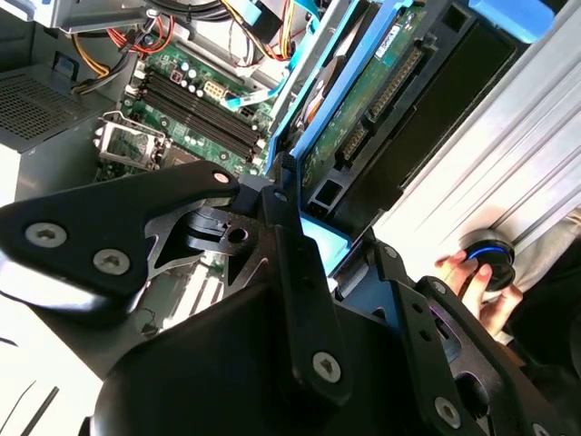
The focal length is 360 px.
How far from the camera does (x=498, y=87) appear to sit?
369 millimetres

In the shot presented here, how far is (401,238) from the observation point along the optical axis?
18.70 inches

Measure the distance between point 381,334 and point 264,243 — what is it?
0.126ft

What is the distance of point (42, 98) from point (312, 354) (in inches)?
15.54

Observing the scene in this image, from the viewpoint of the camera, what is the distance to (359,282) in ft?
0.418

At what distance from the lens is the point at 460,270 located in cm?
43.7

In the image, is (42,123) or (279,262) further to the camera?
(42,123)

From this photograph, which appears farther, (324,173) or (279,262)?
(324,173)

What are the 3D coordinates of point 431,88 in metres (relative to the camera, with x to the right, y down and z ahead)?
(0.042, -0.038, 0.106)

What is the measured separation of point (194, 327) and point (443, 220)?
0.443 metres

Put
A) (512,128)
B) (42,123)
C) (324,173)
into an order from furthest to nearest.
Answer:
(512,128) > (42,123) > (324,173)

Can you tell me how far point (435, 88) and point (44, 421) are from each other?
156.8 cm

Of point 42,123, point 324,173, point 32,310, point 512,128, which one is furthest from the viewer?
point 512,128

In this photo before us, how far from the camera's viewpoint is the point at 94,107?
14.90 inches

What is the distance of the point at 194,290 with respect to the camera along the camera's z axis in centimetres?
47.1

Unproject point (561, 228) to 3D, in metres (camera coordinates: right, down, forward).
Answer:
(0.491, 0.022, 0.641)

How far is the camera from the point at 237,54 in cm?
36.6

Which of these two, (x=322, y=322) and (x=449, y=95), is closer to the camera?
(x=322, y=322)

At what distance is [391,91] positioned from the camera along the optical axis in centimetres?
10.9

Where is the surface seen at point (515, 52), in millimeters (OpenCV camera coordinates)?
(62, -45, 98)

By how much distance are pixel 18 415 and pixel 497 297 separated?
4.836 feet

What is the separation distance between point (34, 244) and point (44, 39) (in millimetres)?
424

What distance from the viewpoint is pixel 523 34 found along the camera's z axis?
0.094 metres
